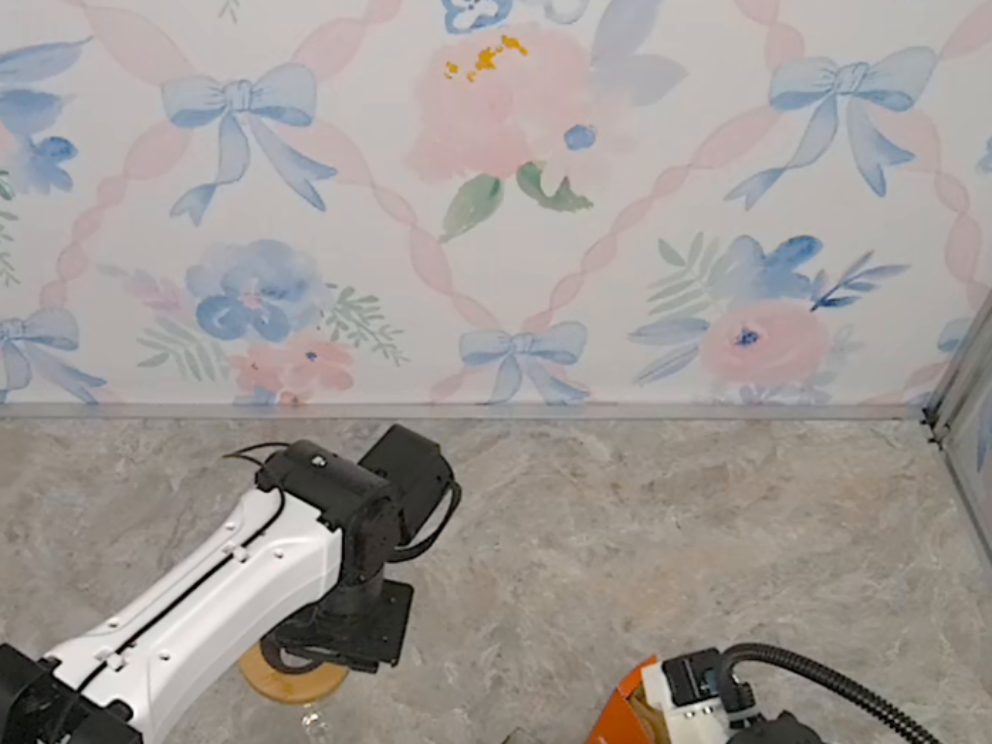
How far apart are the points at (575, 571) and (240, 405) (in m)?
0.456
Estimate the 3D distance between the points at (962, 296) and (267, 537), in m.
0.944
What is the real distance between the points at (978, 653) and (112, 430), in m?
0.950
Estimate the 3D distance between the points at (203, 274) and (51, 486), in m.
0.288
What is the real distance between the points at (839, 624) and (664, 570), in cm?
17.8
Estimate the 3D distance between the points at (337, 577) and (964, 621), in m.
0.751
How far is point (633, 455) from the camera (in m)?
1.217
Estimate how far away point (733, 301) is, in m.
1.178
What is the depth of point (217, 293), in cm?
115.9
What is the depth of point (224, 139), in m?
1.026
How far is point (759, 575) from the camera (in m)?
1.105
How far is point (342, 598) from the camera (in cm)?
70.9
